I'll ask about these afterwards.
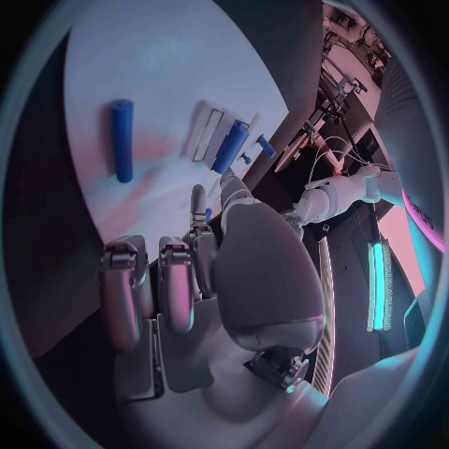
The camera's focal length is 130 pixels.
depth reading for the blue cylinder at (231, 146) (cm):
14.4
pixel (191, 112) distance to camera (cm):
10.1
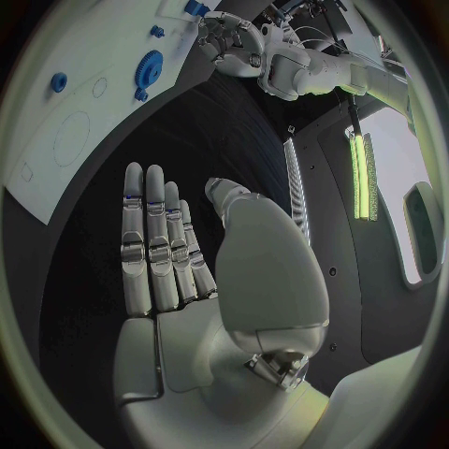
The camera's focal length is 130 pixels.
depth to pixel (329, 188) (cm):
146.9
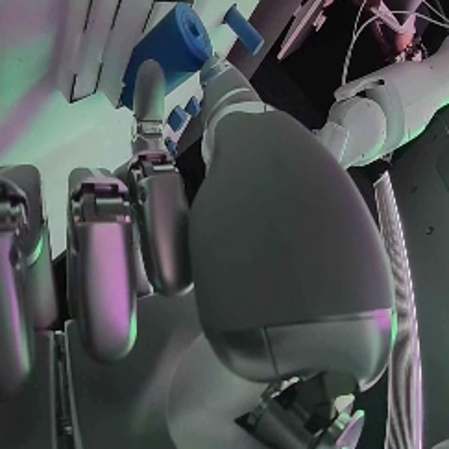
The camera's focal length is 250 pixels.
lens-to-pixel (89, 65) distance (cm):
10.2
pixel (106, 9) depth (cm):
8.2
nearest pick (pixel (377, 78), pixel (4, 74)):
pixel (4, 74)
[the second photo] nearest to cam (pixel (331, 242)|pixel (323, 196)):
pixel (331, 242)
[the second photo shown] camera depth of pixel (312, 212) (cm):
164.8
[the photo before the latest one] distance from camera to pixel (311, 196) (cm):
173.9
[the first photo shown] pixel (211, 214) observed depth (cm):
44.1
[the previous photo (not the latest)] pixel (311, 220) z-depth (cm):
164.7
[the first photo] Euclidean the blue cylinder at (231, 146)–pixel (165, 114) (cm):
8.4
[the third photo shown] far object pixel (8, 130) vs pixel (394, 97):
pixel (394, 97)
